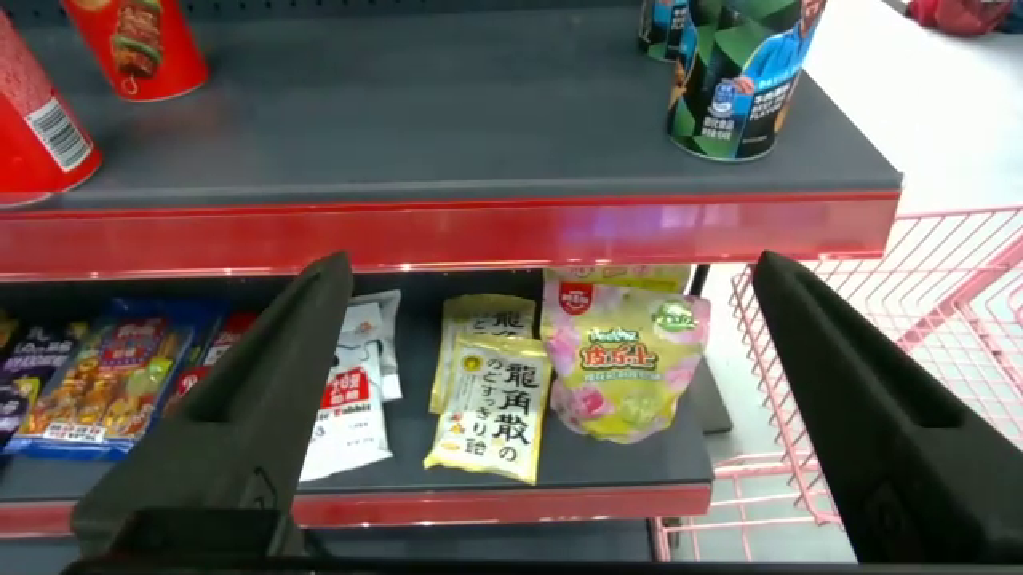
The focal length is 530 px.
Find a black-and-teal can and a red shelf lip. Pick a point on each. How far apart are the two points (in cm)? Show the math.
Black-and-teal can: pixel (732, 88), depth: about 28.0 cm
Red shelf lip: pixel (232, 240), depth: about 29.9 cm
Difference in the image plane: about 28.9 cm
Depth difference = 29.9 - 28.0 = 1.9 cm
Distance = sqrt(difference in the image plane^2 + depth difference^2) = sqrt(28.9^2 + 1.9^2) = 29.0 cm
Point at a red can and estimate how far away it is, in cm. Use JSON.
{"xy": [136, 34], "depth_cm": 36.4}
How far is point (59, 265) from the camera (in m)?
0.303
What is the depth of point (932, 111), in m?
2.247
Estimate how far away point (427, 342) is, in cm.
74.5
